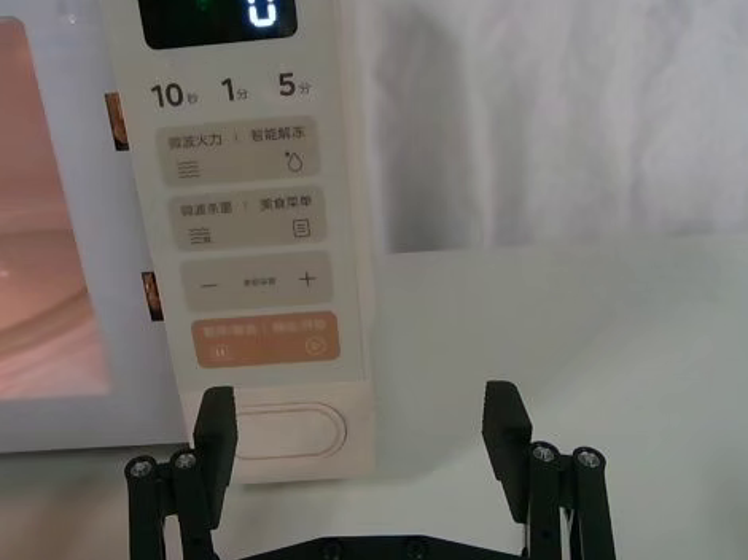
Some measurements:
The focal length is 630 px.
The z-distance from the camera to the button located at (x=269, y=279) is 0.244 m.
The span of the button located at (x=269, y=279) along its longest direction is 0.057 m.
